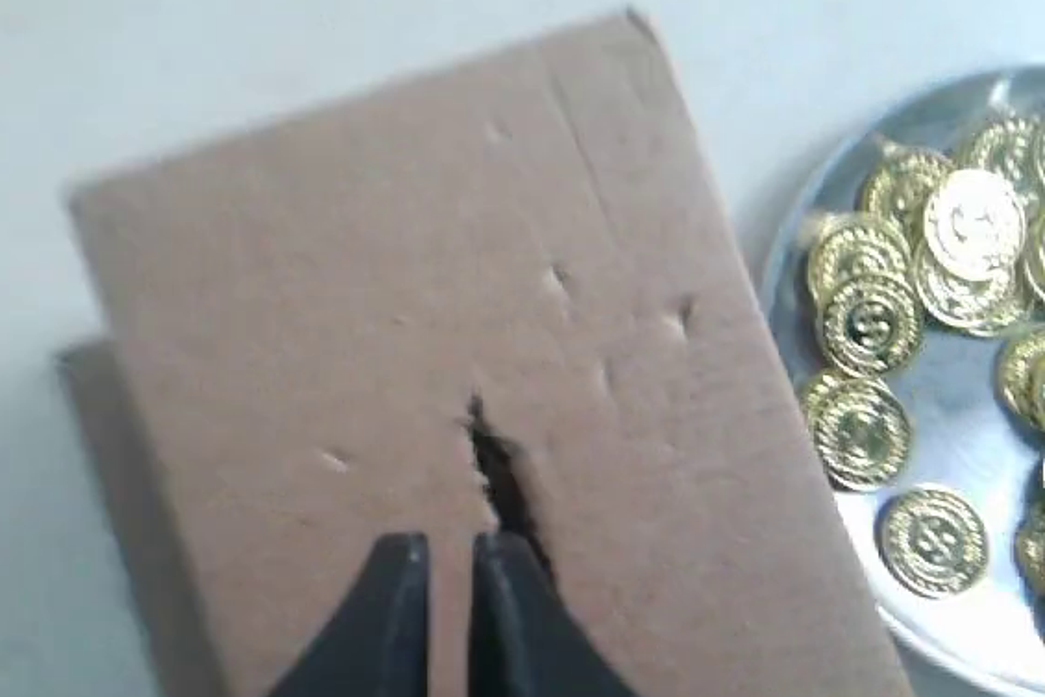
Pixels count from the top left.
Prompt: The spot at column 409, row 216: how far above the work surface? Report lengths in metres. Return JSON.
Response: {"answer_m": 0.108}

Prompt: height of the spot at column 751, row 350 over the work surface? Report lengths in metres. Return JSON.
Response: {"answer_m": 0.108}

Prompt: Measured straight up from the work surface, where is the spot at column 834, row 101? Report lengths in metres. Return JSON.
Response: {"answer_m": 0.000}

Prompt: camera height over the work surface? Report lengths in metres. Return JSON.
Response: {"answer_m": 0.298}

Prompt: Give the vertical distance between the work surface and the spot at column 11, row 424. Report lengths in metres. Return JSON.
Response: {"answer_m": 0.000}

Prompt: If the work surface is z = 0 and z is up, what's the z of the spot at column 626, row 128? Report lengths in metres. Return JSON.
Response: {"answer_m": 0.108}

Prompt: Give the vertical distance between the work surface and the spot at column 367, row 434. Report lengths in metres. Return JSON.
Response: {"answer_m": 0.107}

